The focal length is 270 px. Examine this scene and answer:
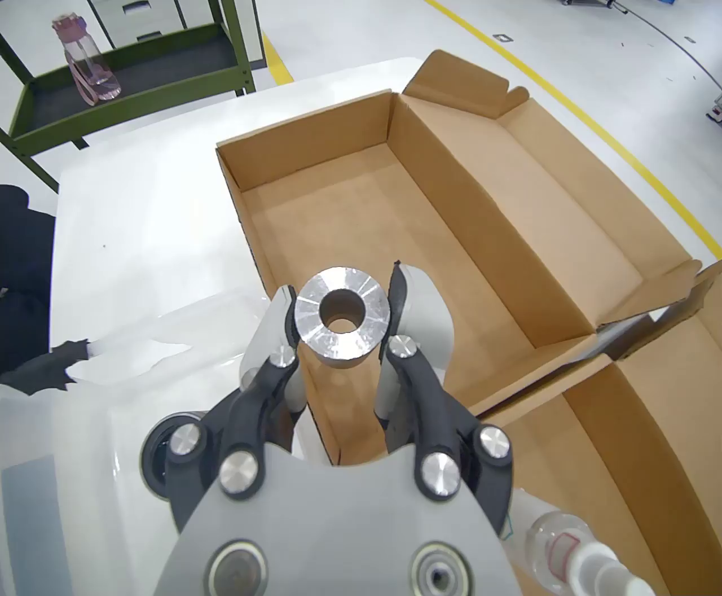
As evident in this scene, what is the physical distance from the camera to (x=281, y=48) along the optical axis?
157.8 centimetres

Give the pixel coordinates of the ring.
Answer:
[361, 333]

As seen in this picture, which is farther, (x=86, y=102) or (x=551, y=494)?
(x=86, y=102)

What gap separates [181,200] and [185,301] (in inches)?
5.46

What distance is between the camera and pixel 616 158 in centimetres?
115.4

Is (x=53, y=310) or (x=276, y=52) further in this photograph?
(x=276, y=52)

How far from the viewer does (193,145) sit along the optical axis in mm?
369

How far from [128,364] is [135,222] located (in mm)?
200

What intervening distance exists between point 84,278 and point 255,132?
0.827 ft

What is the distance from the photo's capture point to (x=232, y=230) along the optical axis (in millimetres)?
311

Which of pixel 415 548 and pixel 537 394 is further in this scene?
pixel 537 394

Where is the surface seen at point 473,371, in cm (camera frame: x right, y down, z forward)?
(11.0, 7.9, 23.6)

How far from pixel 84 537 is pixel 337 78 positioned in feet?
1.970

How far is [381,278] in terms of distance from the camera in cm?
27.6

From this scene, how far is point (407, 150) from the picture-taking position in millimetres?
319

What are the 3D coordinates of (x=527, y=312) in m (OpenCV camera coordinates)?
(0.160, 0.026, 0.236)

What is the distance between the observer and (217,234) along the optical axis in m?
0.310

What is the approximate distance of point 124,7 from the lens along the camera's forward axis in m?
1.084
